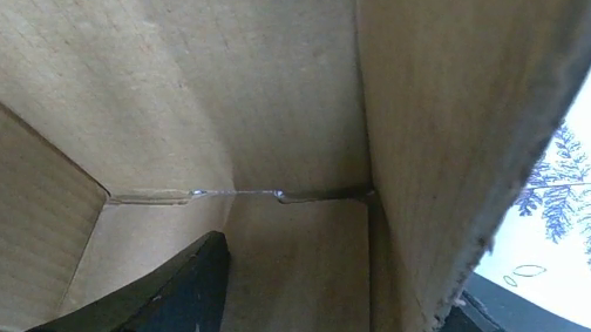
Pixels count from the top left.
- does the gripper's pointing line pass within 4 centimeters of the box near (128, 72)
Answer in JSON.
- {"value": false}
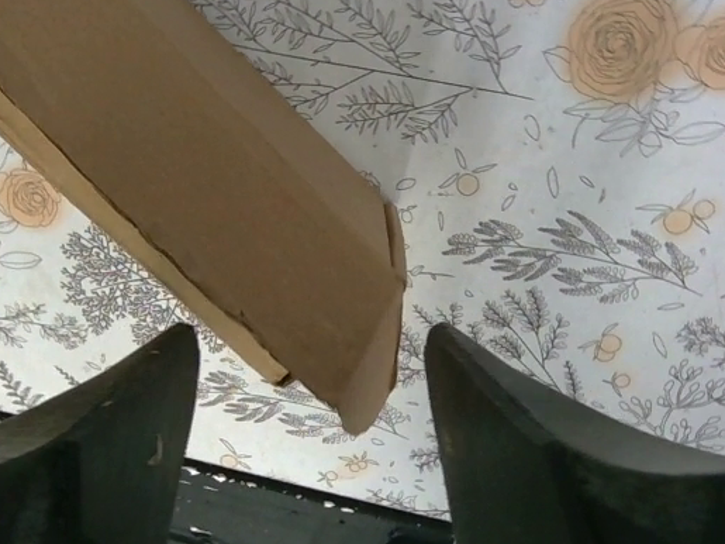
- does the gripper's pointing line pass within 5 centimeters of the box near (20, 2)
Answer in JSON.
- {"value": false}
